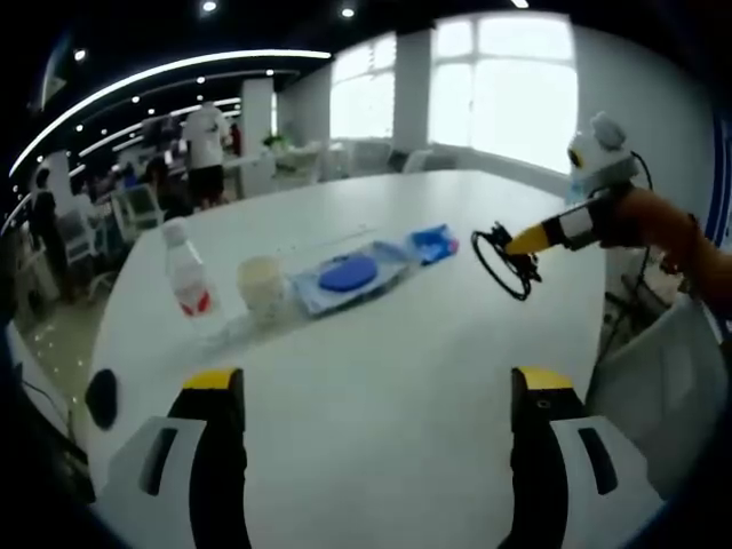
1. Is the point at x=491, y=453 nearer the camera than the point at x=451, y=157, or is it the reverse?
The point at x=491, y=453 is in front.
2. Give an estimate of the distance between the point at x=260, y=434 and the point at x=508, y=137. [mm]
I'd say 2661 millimetres.
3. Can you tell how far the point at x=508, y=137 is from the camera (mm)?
About 1893 millimetres.
